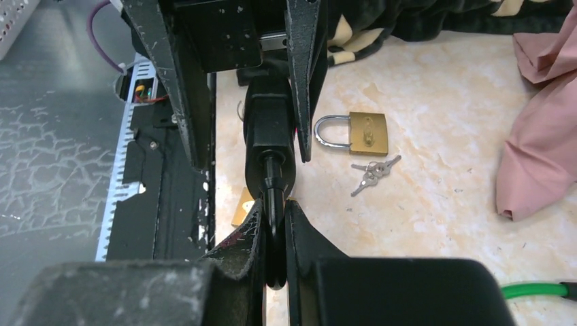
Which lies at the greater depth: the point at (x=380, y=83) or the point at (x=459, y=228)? point at (x=380, y=83)
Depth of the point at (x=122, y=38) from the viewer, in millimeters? 521
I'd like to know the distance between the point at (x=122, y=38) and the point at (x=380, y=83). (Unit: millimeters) 456
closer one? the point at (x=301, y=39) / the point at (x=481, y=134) point at (x=301, y=39)
